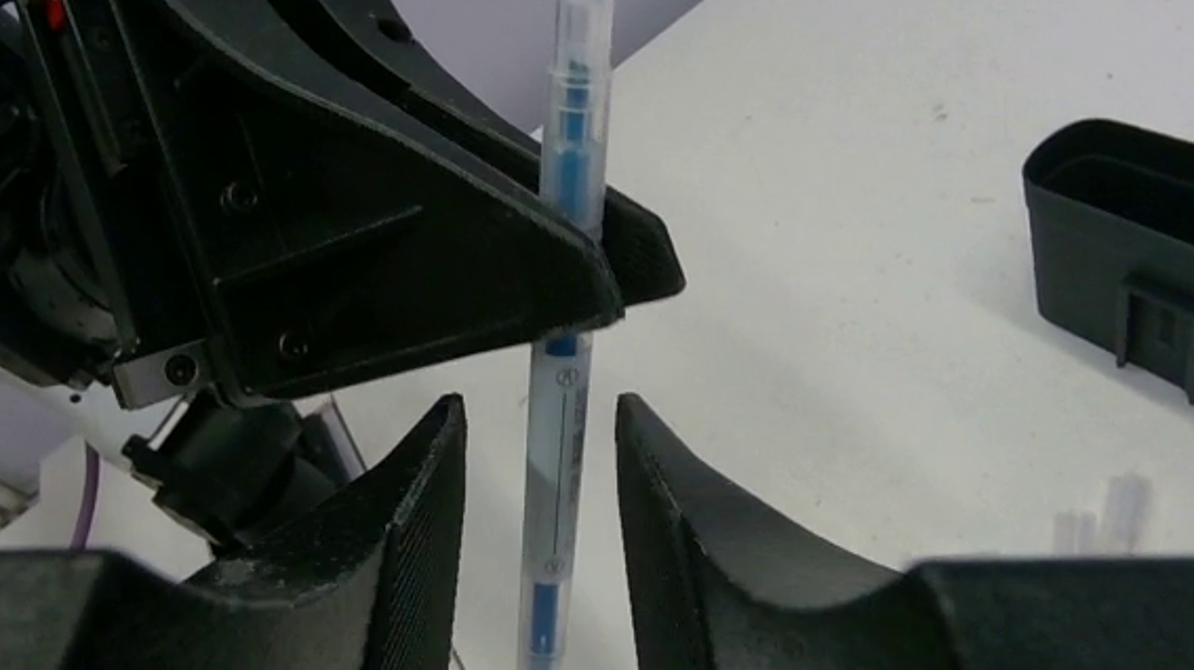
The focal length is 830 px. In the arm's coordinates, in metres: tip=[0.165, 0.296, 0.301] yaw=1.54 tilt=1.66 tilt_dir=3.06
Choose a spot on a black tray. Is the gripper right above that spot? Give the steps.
Black tray: at (1115, 190)
Spot straight below the gripper: (541, 396)
Error right in the image: about 0.190 m
Error up in the image: about 0.209 m
Image right, in the arm's axes = (cos(yaw), sin(yaw)) = (cos(1.54), sin(1.54)) = (0.031, 1.000)
Image up, in the arm's axes = (-sin(yaw), cos(yaw)) = (-1.000, 0.031)
Move = error right * image right + error up * image up = 0.190 * (0.031, 1.000) + 0.209 * (-1.000, 0.031) = (-0.203, 0.196) m
New position = tip + move = (0.165, 0.296) + (-0.203, 0.196) = (-0.038, 0.492) m
Length of the move = sqrt((-0.203)^2 + 0.196^2) = 0.282 m
Lined up (within 0.02 m)? 0.282 >= 0.02, so no
